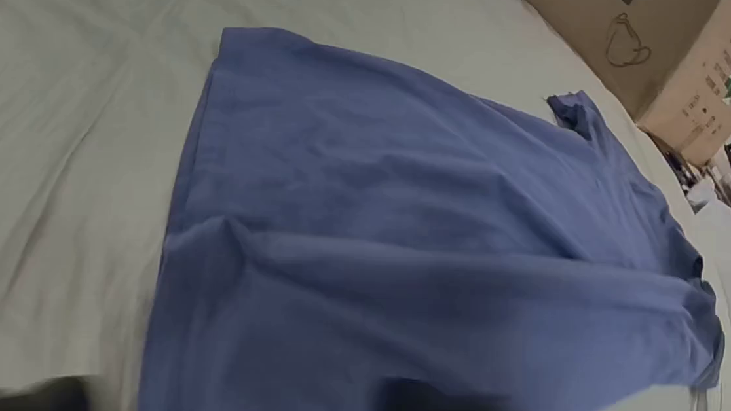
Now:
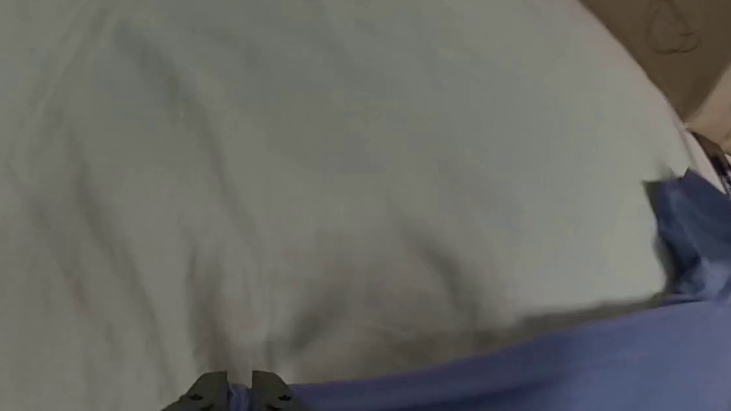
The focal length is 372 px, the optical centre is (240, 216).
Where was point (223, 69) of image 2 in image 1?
[275, 15]
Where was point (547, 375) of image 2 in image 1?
[478, 171]
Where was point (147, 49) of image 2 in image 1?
[226, 0]
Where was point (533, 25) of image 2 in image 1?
[495, 31]
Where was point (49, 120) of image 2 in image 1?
[165, 22]
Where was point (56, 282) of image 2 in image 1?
[176, 87]
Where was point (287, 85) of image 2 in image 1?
[314, 28]
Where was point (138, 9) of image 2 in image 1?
out of view
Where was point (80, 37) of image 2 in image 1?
out of view
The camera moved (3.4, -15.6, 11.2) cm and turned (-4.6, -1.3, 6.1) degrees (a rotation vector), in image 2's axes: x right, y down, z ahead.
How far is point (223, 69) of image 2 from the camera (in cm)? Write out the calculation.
Match in image 1: (275, 15)
Lens distortion: too large to triangulate
Depth ≈ 24.7 cm
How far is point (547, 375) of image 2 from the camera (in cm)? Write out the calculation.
Match in image 1: (478, 171)
Lens distortion: too large to triangulate
Depth ≈ 13.3 cm
